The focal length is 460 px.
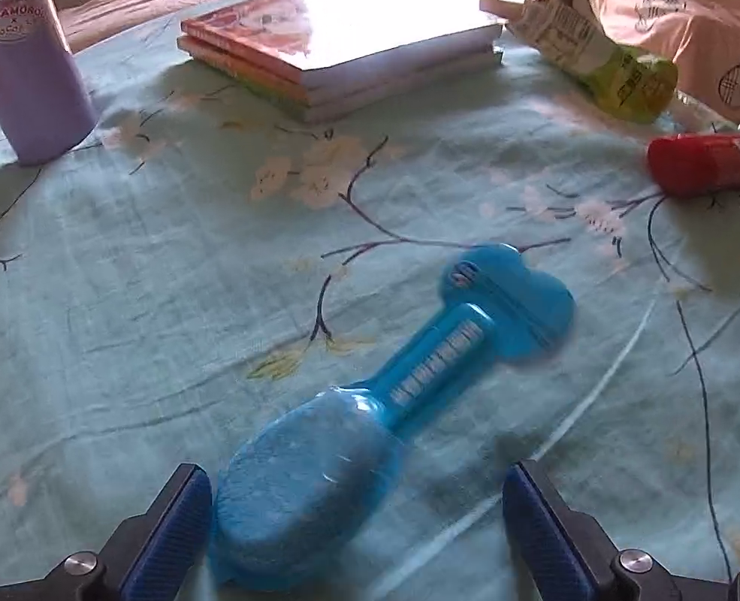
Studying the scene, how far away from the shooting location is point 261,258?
166mm

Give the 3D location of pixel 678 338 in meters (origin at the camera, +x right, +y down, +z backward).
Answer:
(0.110, 0.011, -0.138)

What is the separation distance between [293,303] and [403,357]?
0.148 feet

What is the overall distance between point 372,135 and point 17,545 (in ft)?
0.723

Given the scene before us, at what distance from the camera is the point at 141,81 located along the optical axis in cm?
27.6

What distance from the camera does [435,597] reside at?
3.64 inches

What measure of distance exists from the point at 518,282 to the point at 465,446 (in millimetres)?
52

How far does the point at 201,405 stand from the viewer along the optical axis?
128 mm

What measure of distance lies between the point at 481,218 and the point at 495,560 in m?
0.125

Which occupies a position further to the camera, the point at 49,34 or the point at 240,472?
the point at 49,34

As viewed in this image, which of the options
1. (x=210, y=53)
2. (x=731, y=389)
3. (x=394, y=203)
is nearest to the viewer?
(x=731, y=389)

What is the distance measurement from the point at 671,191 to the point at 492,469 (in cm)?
17.1

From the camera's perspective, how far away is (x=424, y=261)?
6.39 inches

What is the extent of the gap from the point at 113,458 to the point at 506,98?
256mm

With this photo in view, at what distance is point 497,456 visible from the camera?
0.116 metres

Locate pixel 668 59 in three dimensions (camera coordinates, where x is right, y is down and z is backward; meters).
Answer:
(0.204, -0.171, -0.237)

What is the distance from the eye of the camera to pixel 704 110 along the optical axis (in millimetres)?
243

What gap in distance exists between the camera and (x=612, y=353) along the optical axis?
135 mm

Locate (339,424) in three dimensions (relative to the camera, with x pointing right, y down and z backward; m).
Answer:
(-0.007, 0.030, -0.109)

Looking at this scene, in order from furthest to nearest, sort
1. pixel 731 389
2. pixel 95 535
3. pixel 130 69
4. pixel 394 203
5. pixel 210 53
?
pixel 130 69
pixel 210 53
pixel 394 203
pixel 731 389
pixel 95 535

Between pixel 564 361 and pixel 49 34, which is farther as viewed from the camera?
pixel 49 34

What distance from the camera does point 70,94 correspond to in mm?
222

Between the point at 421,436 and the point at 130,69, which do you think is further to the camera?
the point at 130,69
